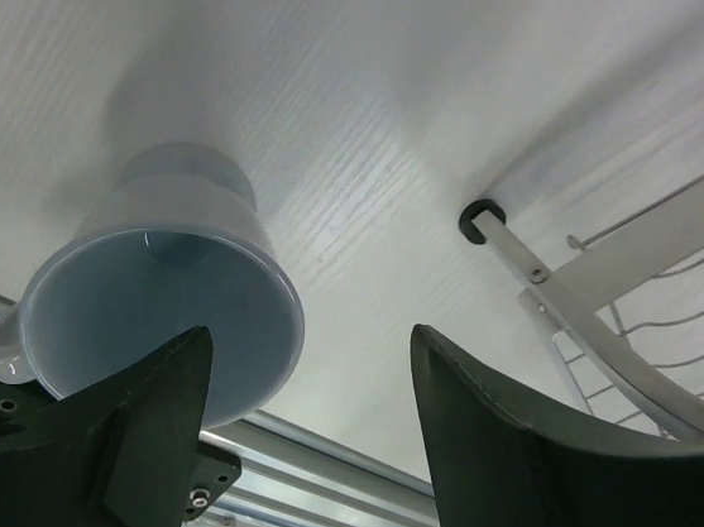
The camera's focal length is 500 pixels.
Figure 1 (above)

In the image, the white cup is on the left.
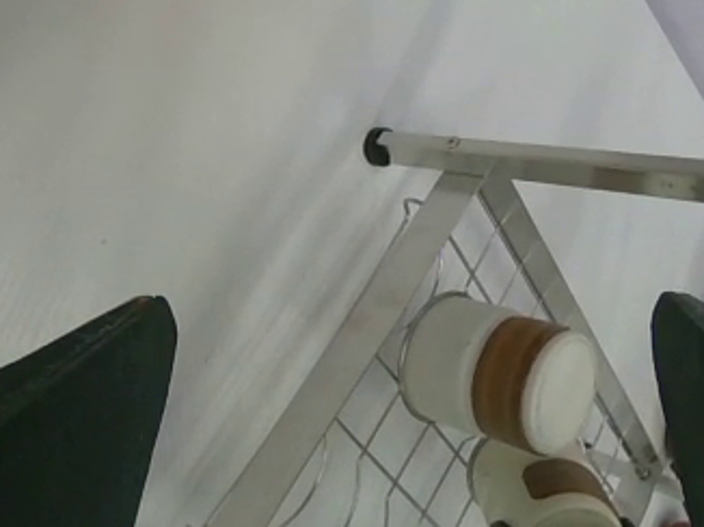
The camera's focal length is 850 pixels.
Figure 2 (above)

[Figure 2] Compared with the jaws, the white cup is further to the right in the image.
